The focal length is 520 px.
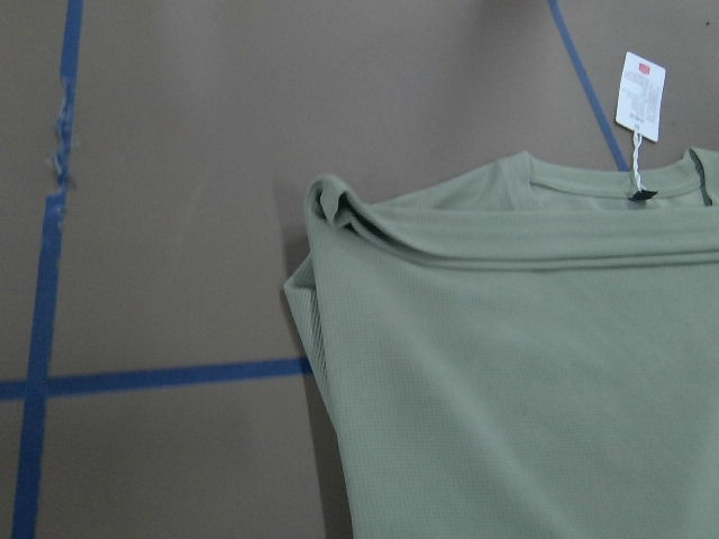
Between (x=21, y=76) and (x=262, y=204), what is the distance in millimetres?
170

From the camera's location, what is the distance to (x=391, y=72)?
1.302 feet

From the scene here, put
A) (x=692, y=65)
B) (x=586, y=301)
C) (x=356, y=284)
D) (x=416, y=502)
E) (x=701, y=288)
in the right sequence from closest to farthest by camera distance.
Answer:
(x=416, y=502) < (x=356, y=284) < (x=586, y=301) < (x=701, y=288) < (x=692, y=65)

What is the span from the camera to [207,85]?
1.158ft

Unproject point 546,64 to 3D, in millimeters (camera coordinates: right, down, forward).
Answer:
(158, -176, 442)

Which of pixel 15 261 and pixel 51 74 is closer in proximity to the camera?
pixel 15 261

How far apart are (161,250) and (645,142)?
1.258ft

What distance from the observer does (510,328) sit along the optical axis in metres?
0.32

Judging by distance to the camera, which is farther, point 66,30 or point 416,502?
point 66,30

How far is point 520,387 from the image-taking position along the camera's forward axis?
1.000 feet

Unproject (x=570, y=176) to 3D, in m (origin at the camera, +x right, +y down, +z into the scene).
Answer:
(0.157, -0.072, 0.391)

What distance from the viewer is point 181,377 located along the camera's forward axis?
269mm

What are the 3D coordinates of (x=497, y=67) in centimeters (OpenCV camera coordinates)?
(11.2, -16.7, 42.7)

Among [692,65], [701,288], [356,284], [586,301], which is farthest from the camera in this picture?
[692,65]

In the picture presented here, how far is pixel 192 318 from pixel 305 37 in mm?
234

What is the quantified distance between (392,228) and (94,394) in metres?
0.19

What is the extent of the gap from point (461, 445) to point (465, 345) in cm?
5.7

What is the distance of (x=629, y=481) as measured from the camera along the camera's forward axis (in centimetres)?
29.8

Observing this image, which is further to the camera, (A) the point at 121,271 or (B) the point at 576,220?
(B) the point at 576,220

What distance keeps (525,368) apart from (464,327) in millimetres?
43

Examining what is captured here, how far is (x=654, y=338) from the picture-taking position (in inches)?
13.43

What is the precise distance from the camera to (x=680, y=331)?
348 mm

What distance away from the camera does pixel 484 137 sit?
0.39m
